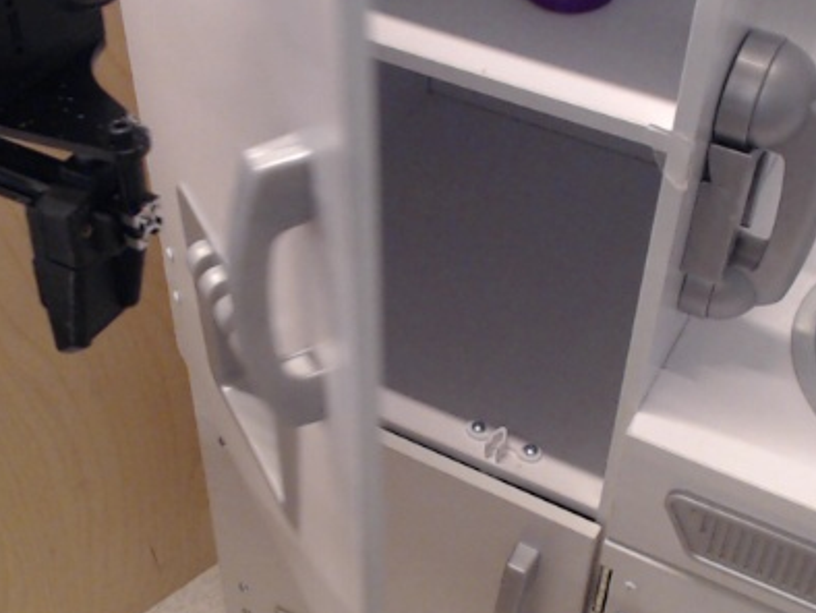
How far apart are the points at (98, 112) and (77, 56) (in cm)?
2.6
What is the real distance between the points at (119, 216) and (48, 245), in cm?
2.0
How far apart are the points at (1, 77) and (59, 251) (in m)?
0.042
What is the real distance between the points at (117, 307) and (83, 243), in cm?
4.1
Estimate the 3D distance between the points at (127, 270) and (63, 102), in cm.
5.2
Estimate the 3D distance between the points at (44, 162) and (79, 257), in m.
0.028
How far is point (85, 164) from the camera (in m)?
0.296
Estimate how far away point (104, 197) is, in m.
0.297
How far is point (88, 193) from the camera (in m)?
0.292
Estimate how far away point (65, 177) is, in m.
0.295
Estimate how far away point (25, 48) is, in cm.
29.4
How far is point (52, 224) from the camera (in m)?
0.293
